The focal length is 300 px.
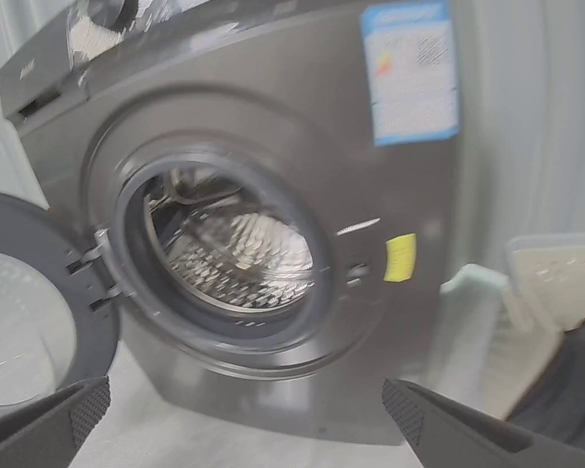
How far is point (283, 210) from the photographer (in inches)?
12.44

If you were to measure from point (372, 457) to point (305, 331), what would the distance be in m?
0.38

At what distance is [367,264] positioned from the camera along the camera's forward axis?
1.071ft

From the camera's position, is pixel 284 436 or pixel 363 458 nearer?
pixel 363 458

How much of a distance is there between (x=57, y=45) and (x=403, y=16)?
0.38m

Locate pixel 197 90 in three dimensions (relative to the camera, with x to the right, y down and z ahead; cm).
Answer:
(-9.1, -14.3, 26.4)

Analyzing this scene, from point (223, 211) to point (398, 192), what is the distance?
0.49 m

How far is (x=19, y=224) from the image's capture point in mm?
306

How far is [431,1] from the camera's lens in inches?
7.37

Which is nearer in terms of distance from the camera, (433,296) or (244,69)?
(244,69)

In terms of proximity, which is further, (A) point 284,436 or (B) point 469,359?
(B) point 469,359

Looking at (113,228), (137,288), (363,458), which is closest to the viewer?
(113,228)

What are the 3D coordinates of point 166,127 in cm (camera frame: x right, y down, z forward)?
(-13.7, -12.0, 29.6)

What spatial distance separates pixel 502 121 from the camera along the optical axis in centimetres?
70.6

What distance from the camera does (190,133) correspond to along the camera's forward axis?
297 mm

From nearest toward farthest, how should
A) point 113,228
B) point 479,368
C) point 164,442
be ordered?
point 113,228 → point 164,442 → point 479,368

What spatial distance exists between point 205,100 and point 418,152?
8.15 inches

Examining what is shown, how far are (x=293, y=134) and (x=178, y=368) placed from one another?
0.51 metres

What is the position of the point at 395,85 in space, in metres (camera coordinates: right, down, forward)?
(0.088, -0.121, 0.228)

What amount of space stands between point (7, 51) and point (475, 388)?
1.89 meters

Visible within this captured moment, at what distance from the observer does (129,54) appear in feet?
0.81

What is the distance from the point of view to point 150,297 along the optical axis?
0.46m

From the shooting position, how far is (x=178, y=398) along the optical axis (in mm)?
629
